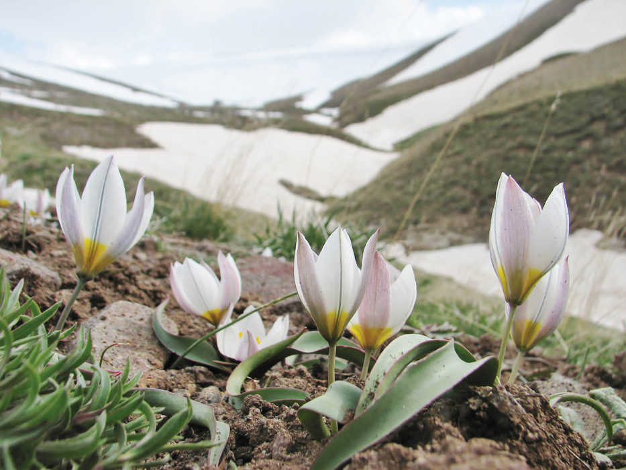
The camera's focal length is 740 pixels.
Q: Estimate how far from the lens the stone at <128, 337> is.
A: roughly 344 mm
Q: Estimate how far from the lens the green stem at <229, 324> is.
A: roughly 296 mm
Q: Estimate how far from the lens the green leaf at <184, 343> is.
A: roughly 343 mm
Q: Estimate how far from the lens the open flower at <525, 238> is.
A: roughly 253 mm
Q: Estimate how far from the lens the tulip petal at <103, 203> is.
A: roughly 283 mm
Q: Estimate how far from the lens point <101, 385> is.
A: roughly 236 mm
